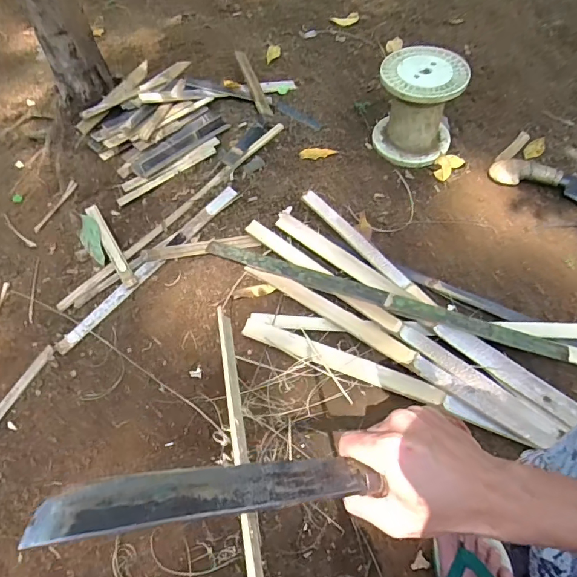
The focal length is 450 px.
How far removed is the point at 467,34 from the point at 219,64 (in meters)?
0.863

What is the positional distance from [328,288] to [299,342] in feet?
0.401

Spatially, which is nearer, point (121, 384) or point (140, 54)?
point (121, 384)

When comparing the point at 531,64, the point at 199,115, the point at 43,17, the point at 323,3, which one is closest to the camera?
the point at 43,17

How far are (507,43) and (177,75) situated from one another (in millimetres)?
1101

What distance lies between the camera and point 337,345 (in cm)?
87.9

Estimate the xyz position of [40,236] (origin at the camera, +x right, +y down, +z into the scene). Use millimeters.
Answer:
(-563, -119, 1033)

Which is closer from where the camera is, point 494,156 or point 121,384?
point 121,384

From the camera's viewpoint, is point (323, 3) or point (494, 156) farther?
point (323, 3)

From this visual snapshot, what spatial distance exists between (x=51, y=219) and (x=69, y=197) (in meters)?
0.067

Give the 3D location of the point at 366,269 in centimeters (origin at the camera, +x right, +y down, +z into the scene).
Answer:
(15.7, -3.8, 91.5)

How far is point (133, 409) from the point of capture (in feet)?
2.717

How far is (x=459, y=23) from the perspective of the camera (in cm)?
160.4

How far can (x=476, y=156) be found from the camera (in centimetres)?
118.0

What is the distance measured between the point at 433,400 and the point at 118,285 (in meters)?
0.657

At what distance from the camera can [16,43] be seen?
5.498 ft

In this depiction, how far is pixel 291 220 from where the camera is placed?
0.986 metres

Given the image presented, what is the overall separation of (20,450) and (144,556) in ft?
0.988

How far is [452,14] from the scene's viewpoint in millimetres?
1651

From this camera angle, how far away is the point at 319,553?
685mm

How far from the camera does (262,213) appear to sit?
101.9cm

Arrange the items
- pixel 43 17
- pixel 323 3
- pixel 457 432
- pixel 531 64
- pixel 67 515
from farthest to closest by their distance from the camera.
1. pixel 323 3
2. pixel 531 64
3. pixel 43 17
4. pixel 457 432
5. pixel 67 515

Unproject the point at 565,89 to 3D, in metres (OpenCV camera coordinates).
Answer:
(0.832, -0.597, 1.366)
